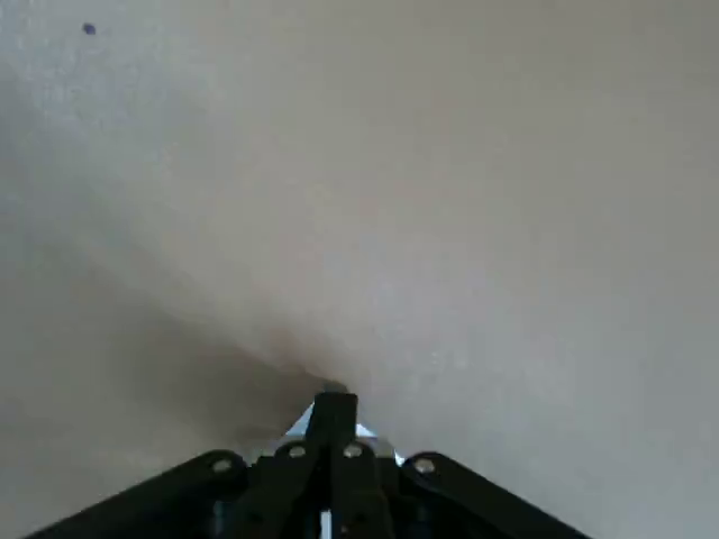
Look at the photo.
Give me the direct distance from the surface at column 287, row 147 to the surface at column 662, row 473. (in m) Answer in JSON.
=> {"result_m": 0.215}
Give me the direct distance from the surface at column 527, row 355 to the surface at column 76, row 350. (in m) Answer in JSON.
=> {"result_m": 0.163}
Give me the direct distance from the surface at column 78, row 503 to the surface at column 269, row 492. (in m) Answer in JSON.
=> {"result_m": 0.099}
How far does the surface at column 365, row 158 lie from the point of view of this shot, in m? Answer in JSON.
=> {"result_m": 0.154}
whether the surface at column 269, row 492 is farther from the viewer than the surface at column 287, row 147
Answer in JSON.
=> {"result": false}
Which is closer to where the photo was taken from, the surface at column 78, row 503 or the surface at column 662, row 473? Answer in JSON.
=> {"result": "surface at column 78, row 503"}
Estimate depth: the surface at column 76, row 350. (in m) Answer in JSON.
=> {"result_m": 0.138}
